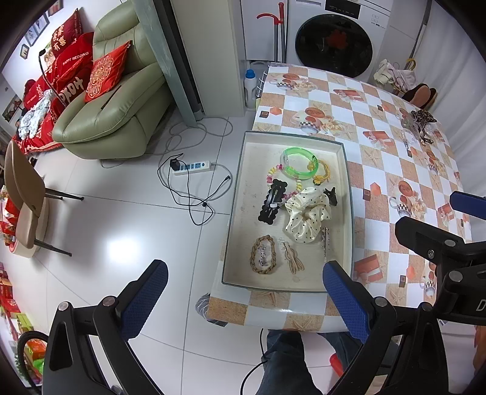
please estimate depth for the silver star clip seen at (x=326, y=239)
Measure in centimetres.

30.7 cm

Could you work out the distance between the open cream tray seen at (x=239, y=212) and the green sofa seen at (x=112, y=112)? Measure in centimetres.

79.2 cm

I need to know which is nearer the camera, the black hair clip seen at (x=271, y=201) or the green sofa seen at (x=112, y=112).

the black hair clip

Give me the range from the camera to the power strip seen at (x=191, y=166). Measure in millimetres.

1020 mm

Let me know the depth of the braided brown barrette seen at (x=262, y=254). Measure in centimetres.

30.6 cm

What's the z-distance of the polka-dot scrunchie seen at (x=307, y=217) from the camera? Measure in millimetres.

302 mm

